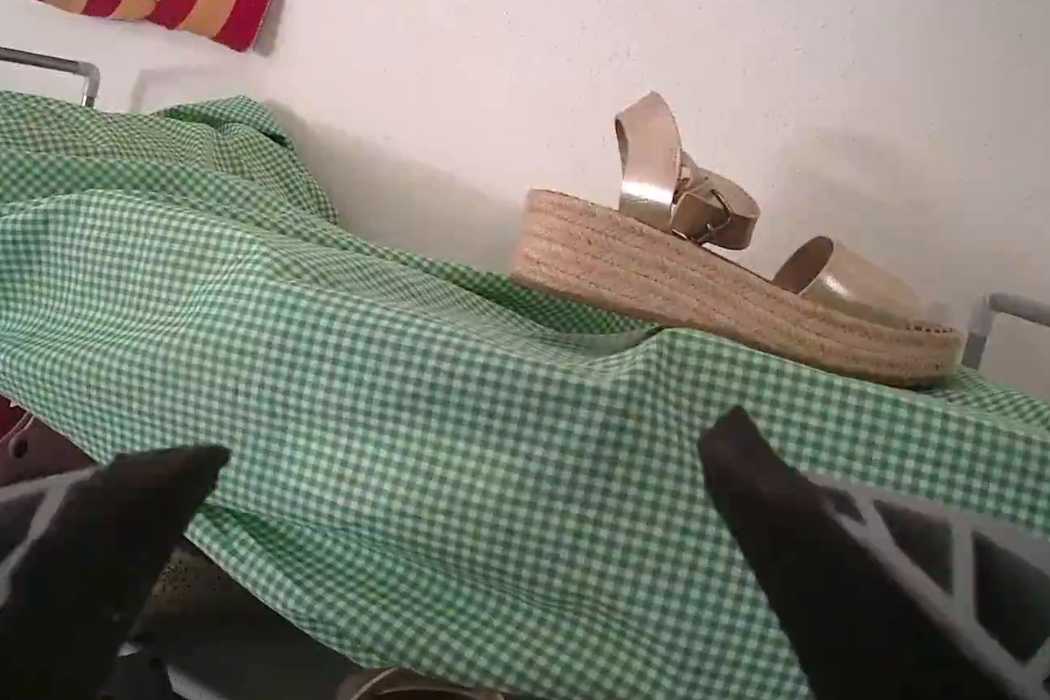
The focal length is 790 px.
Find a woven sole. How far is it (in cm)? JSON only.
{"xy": [580, 250], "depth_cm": 42.6}
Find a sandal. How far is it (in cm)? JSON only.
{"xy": [834, 312], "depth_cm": 39.8}
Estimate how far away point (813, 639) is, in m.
0.084
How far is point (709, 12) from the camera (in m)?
0.648
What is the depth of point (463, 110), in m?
0.721
